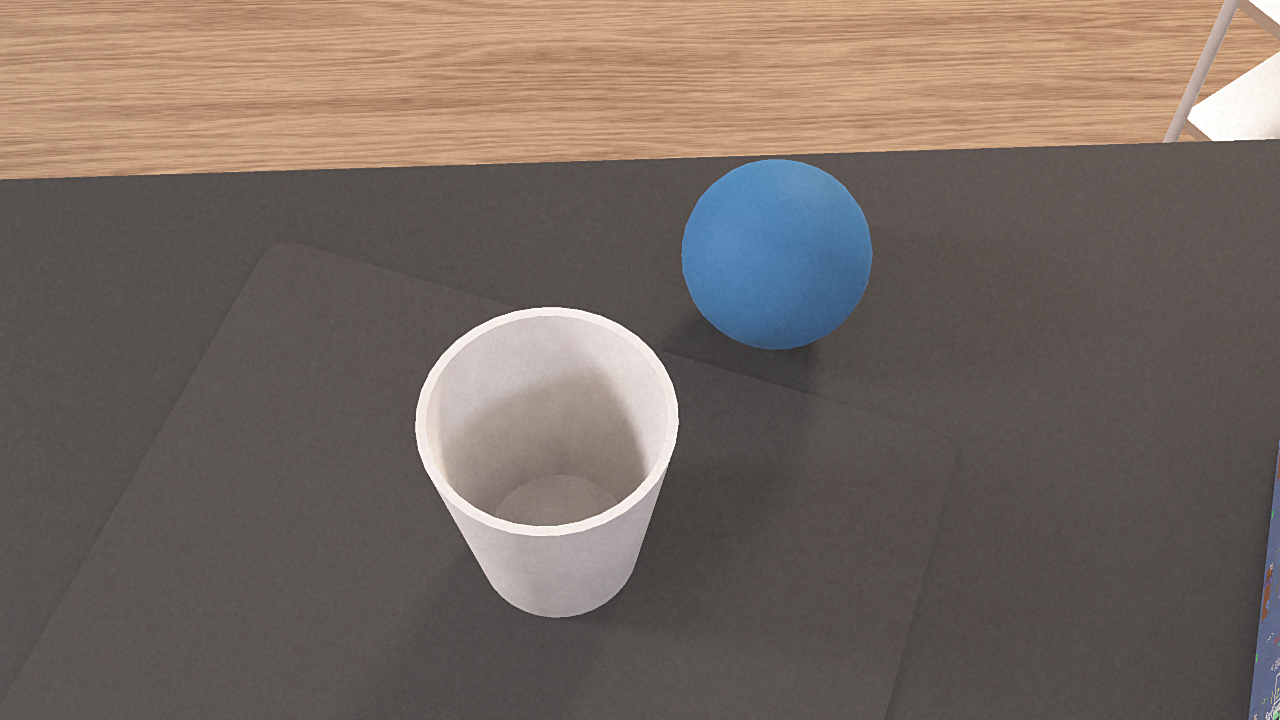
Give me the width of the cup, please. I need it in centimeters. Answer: Approx. 7.4 centimeters
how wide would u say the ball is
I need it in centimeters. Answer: Approx. 6.5 centimeters
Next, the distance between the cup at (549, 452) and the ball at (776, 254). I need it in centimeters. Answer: Approx. 10.1 centimeters
